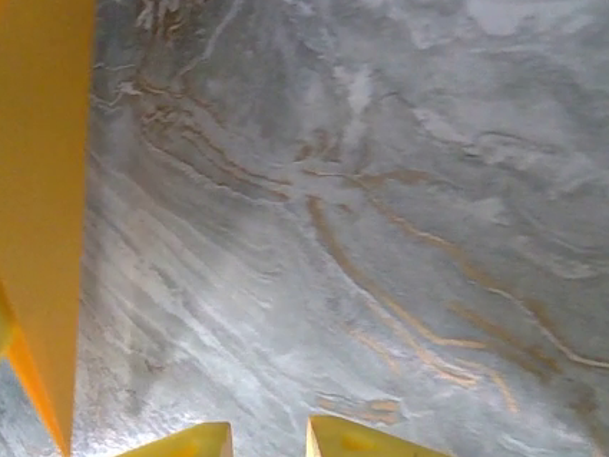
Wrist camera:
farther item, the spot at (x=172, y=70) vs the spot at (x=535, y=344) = The spot at (x=172, y=70)
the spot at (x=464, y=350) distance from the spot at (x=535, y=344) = 1.4 centimetres
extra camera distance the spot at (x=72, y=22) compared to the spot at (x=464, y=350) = 5.8 centimetres
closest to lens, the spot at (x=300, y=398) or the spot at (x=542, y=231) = The spot at (x=542, y=231)
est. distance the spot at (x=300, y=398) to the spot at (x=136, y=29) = 11.6 centimetres
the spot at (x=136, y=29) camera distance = 16.4 centimetres
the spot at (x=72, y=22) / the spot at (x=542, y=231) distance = 14.9 centimetres
